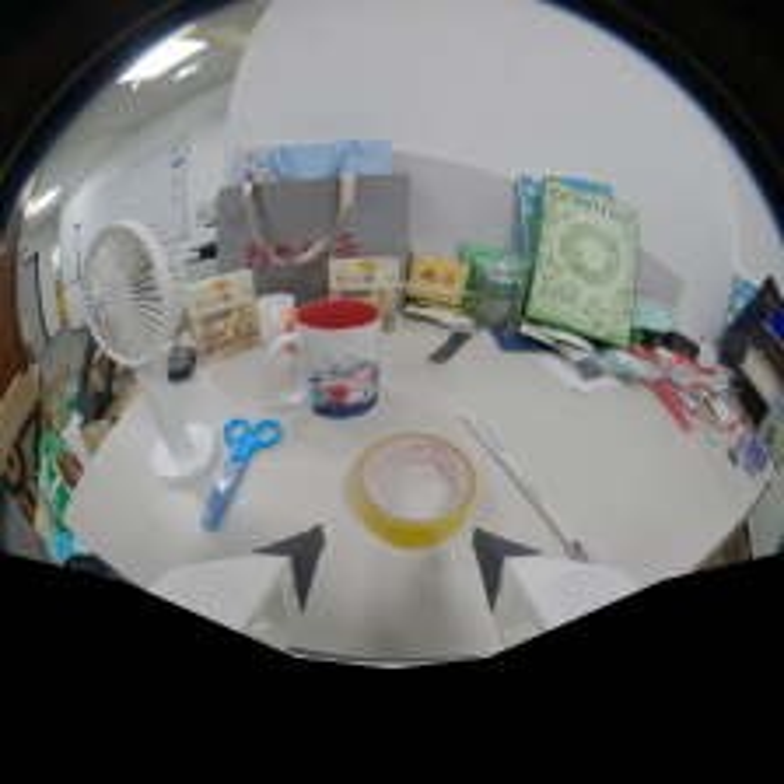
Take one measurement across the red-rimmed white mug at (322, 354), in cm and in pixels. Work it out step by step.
Actual span ≈ 11.1 cm
Opposite edges: (322, 302), (322, 414)
Apparent span = 414 − 302 = 112 px
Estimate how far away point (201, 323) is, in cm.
33.6
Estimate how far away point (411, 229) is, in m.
0.53
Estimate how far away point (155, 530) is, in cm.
17.0
